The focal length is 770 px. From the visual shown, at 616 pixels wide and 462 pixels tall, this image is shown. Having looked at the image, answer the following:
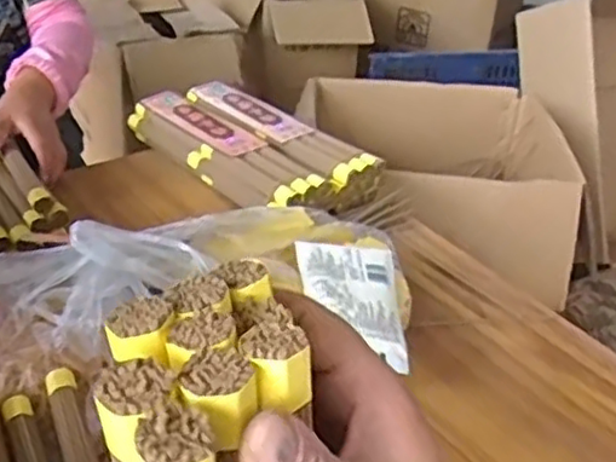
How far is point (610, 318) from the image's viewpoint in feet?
4.764

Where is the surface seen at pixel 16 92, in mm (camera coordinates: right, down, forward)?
(-349, -166, 912)

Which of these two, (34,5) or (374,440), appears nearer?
(374,440)

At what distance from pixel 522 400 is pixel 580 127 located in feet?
3.134

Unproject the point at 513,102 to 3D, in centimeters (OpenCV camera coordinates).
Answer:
(37.0, -23.2, 140.3)

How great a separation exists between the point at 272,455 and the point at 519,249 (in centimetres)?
92.3

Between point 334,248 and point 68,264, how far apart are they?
0.245 m

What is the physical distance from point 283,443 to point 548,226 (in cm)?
95.2

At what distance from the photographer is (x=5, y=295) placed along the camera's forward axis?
67.6cm

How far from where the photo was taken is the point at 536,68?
1.486 meters

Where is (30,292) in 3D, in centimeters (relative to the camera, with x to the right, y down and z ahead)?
(-24.4, 5.4, 67.0)

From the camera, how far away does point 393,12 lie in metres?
2.136

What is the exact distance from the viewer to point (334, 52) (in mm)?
1833

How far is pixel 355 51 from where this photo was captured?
6.053 ft

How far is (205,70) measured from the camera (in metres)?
1.542

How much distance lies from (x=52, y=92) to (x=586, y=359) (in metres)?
0.692

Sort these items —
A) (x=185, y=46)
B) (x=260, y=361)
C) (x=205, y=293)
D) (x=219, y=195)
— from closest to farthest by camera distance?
1. (x=260, y=361)
2. (x=205, y=293)
3. (x=219, y=195)
4. (x=185, y=46)

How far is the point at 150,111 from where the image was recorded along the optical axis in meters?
1.005

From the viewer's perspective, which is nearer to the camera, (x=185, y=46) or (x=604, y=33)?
(x=185, y=46)

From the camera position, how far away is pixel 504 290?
809 millimetres

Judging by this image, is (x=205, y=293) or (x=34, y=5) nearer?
(x=205, y=293)

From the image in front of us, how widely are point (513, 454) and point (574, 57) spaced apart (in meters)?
1.017

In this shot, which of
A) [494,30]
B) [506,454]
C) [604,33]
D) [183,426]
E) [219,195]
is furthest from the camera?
[494,30]
